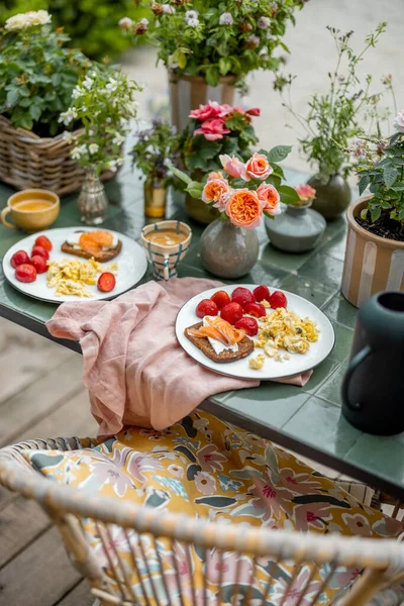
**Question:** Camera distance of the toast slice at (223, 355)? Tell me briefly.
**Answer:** That's 1.75 meters.

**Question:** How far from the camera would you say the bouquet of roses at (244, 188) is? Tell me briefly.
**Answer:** About 1.88 meters.

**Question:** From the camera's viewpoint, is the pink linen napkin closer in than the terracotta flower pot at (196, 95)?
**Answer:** Yes.

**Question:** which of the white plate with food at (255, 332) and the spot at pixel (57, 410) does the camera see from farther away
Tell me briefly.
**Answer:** The spot at pixel (57, 410), I'd say.

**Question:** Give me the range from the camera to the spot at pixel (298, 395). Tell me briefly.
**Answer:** About 1.72 meters.

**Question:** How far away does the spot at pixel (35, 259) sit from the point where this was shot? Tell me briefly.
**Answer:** 1.98 meters or so.

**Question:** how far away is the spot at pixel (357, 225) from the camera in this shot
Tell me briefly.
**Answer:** Depth: 1.87 meters.

